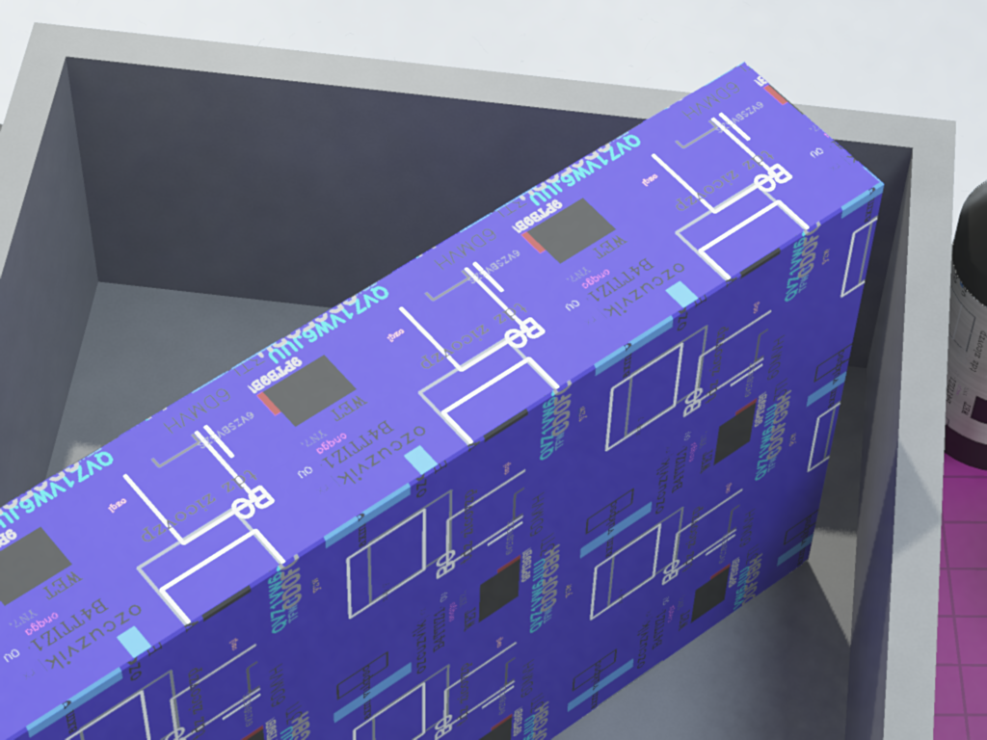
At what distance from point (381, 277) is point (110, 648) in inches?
12.37

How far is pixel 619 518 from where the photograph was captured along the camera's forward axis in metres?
0.828

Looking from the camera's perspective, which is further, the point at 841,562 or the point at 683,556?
the point at 841,562

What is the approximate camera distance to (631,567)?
0.858 metres

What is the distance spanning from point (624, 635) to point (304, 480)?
7.47 inches

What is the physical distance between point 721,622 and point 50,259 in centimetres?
25.0

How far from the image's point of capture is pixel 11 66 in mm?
2133

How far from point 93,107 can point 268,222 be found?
75 millimetres

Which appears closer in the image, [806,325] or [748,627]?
[806,325]

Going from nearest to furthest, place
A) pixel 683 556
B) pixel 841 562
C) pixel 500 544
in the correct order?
pixel 500 544 → pixel 683 556 → pixel 841 562

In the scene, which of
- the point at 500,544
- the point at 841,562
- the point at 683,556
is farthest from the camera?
the point at 841,562

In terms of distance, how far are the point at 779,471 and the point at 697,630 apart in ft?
0.237

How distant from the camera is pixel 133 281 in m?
1.012

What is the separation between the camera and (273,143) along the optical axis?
0.942m

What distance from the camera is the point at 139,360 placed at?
3.261ft

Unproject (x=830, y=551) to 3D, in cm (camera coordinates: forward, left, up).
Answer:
(95.2, -11.2, -6.1)

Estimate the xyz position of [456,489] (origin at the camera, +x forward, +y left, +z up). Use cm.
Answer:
(74.9, 1.0, -3.2)

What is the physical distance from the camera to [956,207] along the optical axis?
207.0 centimetres

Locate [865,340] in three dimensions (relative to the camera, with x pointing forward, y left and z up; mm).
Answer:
(986, -128, 10)

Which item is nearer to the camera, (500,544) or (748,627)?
(500,544)

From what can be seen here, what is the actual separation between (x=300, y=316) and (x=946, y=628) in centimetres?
25.0

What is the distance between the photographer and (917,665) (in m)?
0.791

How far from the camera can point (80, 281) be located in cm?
98.4
